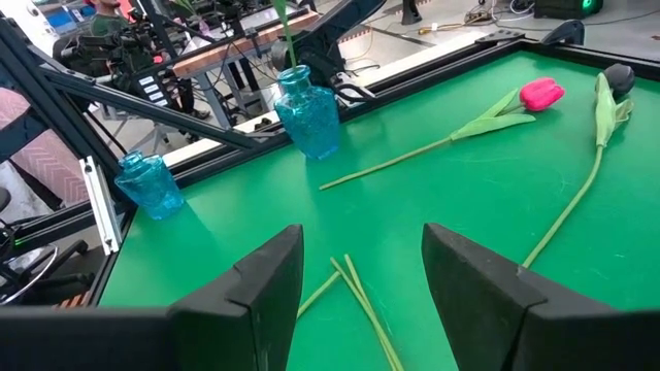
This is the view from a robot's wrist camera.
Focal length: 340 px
### If the picture were rotated 270 degrees clockwise, would the dark tulip @ x=620, y=73 appear below or above the leaf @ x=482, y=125?
A: below
B: above
B

### After the wrist spins the camera half a turn around its viewing axis, where would the leaf be relative to the dark tulip @ x=620, y=73: left or right?
A: right
B: left
A

